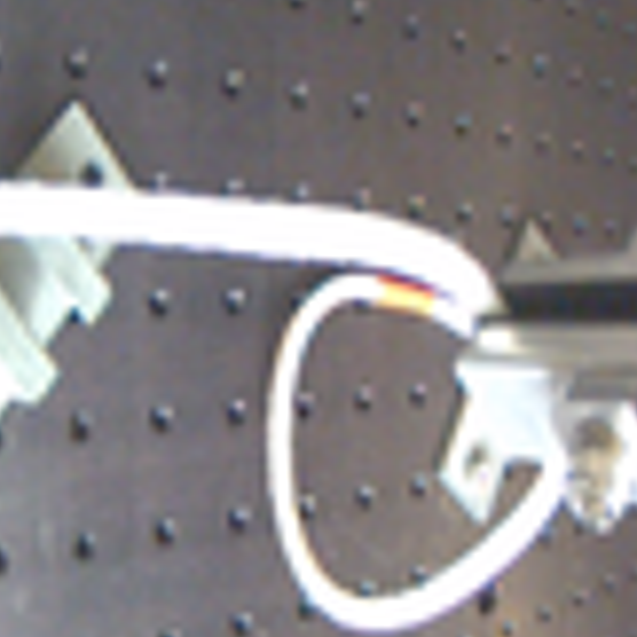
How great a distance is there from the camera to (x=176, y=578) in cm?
23.0

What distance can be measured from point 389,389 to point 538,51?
0.439 feet

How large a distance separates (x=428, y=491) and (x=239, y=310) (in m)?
0.091

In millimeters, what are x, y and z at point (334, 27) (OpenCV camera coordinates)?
(5, -72, 267)

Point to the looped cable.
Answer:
(310, 499)

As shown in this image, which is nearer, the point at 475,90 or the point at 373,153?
the point at 373,153

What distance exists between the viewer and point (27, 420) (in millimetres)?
205

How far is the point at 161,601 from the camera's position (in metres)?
0.227

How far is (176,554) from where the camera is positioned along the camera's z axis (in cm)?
23.0

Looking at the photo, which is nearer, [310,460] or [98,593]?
[98,593]

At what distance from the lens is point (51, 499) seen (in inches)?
8.20

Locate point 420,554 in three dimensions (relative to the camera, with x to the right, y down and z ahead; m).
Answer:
(0.036, 0.063, 0.287)

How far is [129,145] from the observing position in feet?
0.733

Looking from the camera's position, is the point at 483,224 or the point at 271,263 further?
the point at 483,224

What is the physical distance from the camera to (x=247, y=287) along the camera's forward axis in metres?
0.246

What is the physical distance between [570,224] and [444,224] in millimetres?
79

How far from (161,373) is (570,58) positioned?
0.217 meters

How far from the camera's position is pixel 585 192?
35.1 cm
